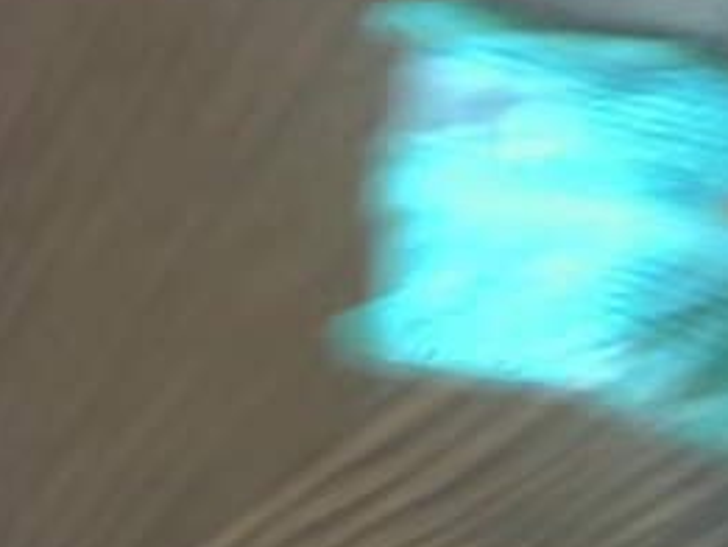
- which is deeper the point at (701, 473) or the point at (299, 386)
- The point at (299, 386)
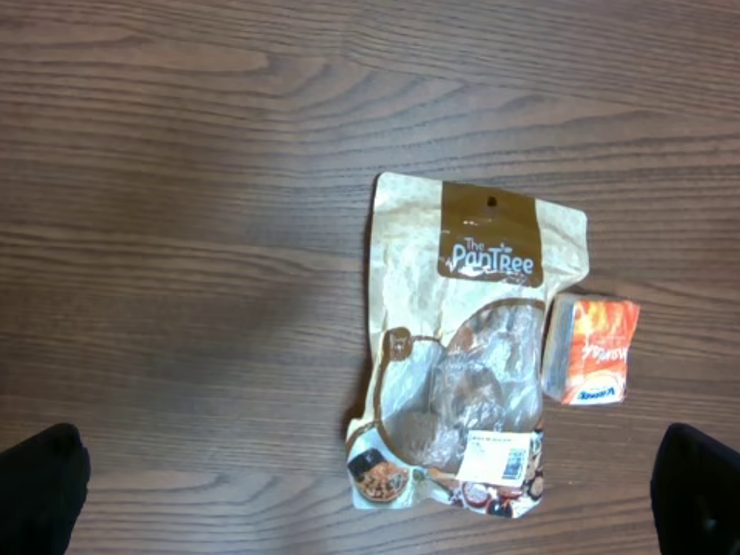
- which is deeper the point at (460, 273) or the point at (700, 404)
- The point at (700, 404)
